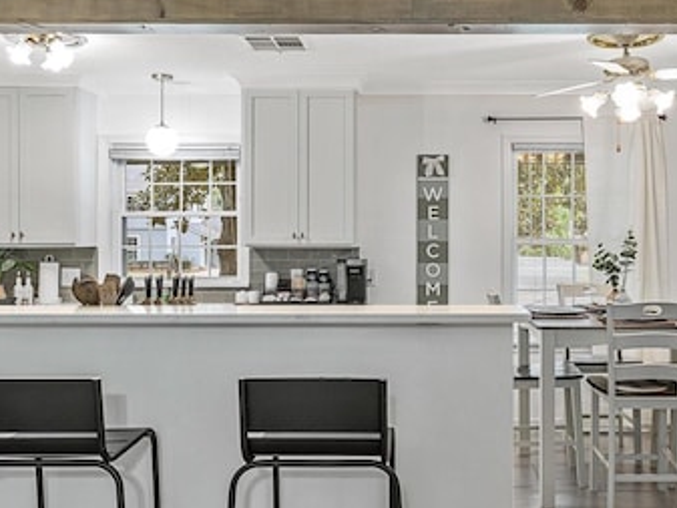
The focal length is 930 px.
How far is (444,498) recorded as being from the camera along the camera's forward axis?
10.9 feet

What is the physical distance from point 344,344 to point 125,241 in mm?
3981

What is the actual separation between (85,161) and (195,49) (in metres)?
1.62

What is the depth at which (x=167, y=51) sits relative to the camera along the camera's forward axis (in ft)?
18.2

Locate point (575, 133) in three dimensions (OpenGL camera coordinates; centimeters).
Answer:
(168, 86, -643)

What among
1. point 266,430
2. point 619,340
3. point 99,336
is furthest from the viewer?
point 619,340

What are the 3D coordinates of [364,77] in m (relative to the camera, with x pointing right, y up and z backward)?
(0.18, 1.20, -6.25)

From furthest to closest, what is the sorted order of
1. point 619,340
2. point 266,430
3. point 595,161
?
point 595,161 > point 619,340 > point 266,430

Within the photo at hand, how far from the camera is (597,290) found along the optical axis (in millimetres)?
6108

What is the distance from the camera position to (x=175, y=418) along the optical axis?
339cm

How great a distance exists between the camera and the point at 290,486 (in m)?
3.38

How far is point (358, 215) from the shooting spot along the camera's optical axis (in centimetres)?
654

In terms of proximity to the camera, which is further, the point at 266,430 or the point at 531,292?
the point at 531,292

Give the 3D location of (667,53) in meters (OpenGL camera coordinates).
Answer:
(1.94, 1.19, -5.29)

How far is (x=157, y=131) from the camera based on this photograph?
6.10m

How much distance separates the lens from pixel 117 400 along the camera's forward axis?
3415mm

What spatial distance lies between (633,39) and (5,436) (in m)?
3.48

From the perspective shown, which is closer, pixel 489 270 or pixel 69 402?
pixel 69 402

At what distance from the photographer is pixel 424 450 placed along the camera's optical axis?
333cm

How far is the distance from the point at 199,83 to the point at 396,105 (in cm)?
138

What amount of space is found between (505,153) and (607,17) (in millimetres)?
3291

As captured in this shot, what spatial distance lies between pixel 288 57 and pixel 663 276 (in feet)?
9.71

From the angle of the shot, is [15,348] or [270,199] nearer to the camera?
[15,348]
